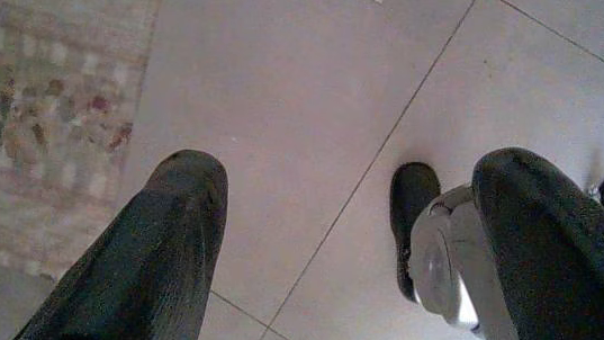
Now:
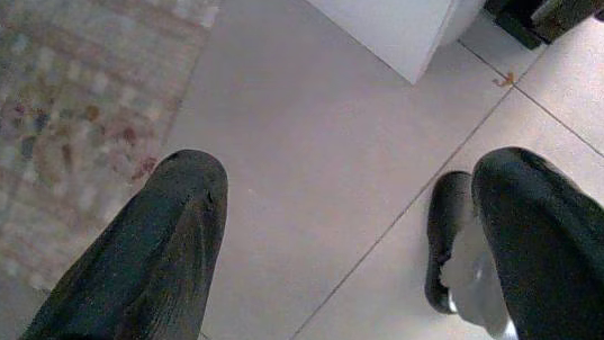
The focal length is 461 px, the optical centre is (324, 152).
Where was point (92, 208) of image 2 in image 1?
[75, 185]
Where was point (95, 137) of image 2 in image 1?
[64, 112]
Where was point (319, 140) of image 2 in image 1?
[295, 75]
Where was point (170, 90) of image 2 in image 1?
[133, 50]
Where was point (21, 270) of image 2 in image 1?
[14, 259]
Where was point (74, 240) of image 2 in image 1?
[63, 220]
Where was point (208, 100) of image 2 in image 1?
[174, 54]
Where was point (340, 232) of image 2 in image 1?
[330, 165]
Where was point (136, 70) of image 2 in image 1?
[94, 34]
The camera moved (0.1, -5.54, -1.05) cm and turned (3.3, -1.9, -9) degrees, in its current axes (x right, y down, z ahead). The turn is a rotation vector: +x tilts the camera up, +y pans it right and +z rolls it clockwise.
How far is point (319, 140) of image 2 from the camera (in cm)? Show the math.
Match in image 1: (295, 75)
Lens distortion: small
Without the rotation = (295, 75) rotated by (-3.3, 1.9, 9) degrees = (321, 100)
Parallax in y = 100 - 140 = -40 px
Pixels from centre = 100 - 152 = -52 px
Depth = (focal length * move down - pixels from centre * move ahead) / parallax = (461 * (-5.54) - (-52) * (-1.05)) / (-40) = (-2553.94 - 54.6) / (-40) = -2608.54 / (-40) = 65.2 cm
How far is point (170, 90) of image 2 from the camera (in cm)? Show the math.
Match in image 1: (133, 50)
Lens distortion: small
Without the rotation = (133, 50) rotated by (-3.3, 1.9, 9) degrees = (169, 52)
Parallax in y = 52 - 90 = -38 px
Pixels from centre = 52 - 152 = -100 px
Depth = (focal length * move down - pixels from centre * move ahead) / parallax = (461 * (-5.54) - (-100) * (-1.05)) / (-38) = (-2553.94 - 105) / (-38) = -2658.94 / (-38) = 70.0 cm
